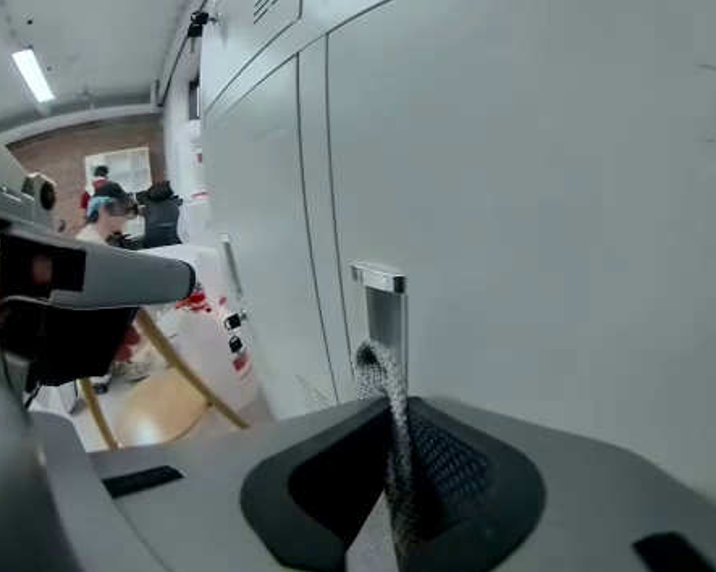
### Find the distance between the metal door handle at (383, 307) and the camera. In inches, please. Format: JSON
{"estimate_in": 5.9}

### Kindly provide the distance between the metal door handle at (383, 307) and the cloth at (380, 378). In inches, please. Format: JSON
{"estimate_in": 1.8}

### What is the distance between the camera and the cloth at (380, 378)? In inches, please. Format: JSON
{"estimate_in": 4.5}

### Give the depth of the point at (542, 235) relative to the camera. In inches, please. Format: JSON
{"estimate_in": 2.9}

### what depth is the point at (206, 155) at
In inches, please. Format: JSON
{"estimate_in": 12.7}

